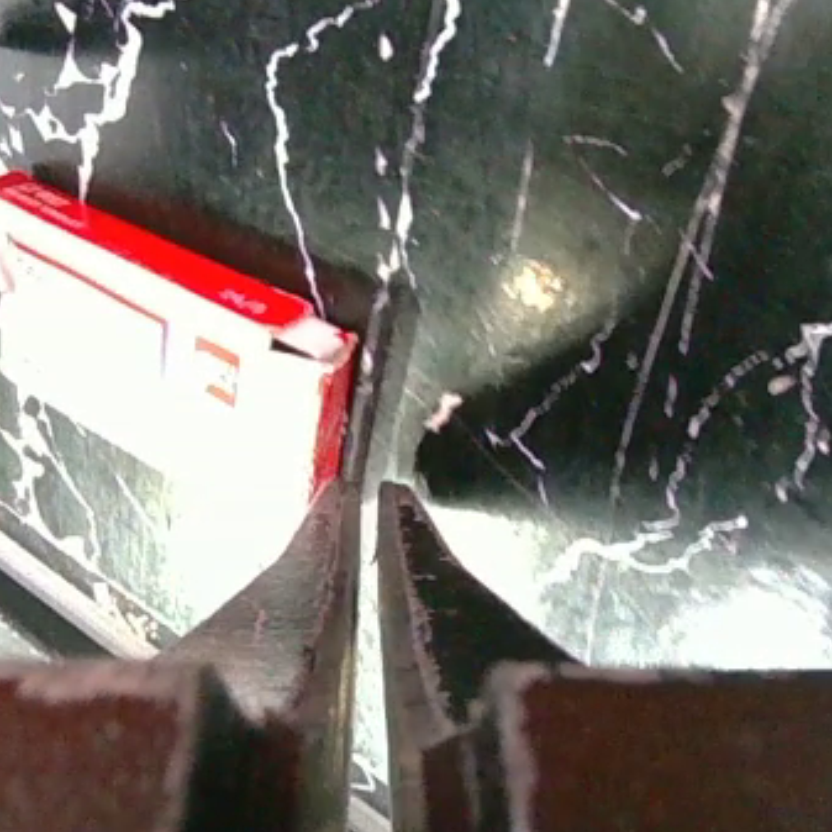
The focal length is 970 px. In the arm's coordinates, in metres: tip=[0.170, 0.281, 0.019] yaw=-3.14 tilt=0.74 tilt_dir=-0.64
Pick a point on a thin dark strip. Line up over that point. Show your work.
Thin dark strip: at (378, 374)
Spot straight below the gripper: (371, 509)
Offset right in the picture ≈ -0.004 m
Offset up in the picture ≈ 0.019 m
Picture right, in the arm's axes = (cos(yaw), sin(yaw)) = (cos(-3.14), sin(-3.14)) = (-1.000, -0.002)
Picture up, in the arm's axes = (-sin(yaw), cos(yaw)) = (0.002, -1.000)
Move = offset right × picture right + offset up × picture up = -0.004 × (-1.000, -0.002) + 0.019 × (0.002, -1.000) = (0.004, -0.019) m
Target = tip + move = (0.170, 0.281) + (0.004, -0.019) = (0.174, 0.262) m
Distance to move = √(0.004² + (-0.019)²) = 0.019 m
Lined up before moving (within 0.02 m)? 0.019 < 0.02, so yes
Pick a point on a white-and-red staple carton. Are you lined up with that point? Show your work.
White-and-red staple carton: at (164, 374)
Spot straight below the gripper: (371, 509)
Offset right in the picture ≈ -0.039 m
Offset up in the picture ≈ 0.014 m
Picture right, in the arm's axes = (cos(yaw), sin(yaw)) = (cos(-3.14), sin(-3.14)) = (-1.000, -0.002)
Picture up, in the arm's axes = (-sin(yaw), cos(yaw)) = (0.002, -1.000)
Move = offset right × picture right + offset up × picture up = -0.039 × (-1.000, -0.002) + 0.014 × (0.002, -1.000) = (0.039, -0.014) m
Target = tip + move = (0.170, 0.281) + (0.039, -0.014) = (0.209, 0.267) m
Distance to move = √(0.039² + (-0.014)²) = 0.041 m
Lined up (within 0.02 m)? 0.041 ≥ 0.02, so no
